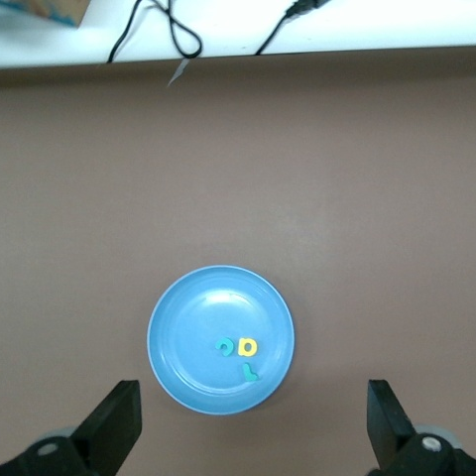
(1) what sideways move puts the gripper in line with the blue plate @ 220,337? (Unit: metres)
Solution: Left by 0.073m.
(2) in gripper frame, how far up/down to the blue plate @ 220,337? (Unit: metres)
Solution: Down by 0.103m.
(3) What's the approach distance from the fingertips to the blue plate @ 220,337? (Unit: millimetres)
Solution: 363mm.
